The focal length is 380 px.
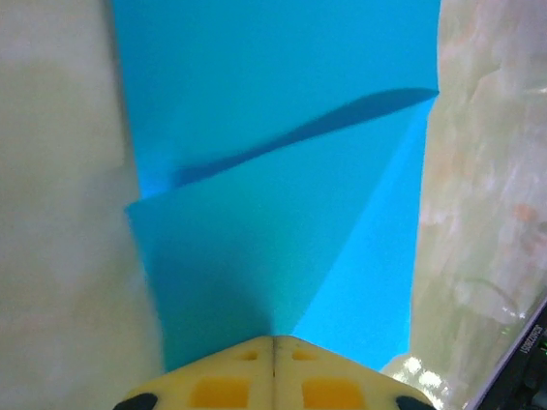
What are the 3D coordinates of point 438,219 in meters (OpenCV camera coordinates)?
(0.065, 0.006, 0.150)

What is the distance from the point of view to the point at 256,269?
87 millimetres

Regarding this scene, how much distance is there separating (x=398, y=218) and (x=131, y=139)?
9.0 centimetres

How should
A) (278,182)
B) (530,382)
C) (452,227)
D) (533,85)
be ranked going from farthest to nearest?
1. (530,382)
2. (533,85)
3. (452,227)
4. (278,182)

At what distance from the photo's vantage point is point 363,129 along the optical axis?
0.102 m

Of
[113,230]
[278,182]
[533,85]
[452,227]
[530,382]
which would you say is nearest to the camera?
[113,230]

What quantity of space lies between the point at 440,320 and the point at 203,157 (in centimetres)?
15.7

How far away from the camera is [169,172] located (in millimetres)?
68

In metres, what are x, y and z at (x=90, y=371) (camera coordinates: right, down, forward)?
(-0.033, 0.030, 0.066)

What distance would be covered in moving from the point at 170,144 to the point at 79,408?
5.0 cm

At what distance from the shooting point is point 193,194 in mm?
72

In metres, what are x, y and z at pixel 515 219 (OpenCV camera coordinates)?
(0.144, 0.009, 0.226)

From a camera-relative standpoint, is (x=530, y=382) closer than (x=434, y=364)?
No

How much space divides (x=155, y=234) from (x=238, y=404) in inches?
1.39

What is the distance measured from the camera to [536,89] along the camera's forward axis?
0.640 feet

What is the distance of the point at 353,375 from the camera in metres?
0.070

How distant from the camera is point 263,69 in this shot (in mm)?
76

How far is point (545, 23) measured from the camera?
7.06 inches

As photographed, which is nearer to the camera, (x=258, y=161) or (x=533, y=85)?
(x=258, y=161)

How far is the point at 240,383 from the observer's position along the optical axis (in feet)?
0.228

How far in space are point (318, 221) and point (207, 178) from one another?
0.036 meters

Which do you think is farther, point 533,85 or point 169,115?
point 533,85

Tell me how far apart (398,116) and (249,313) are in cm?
7.0
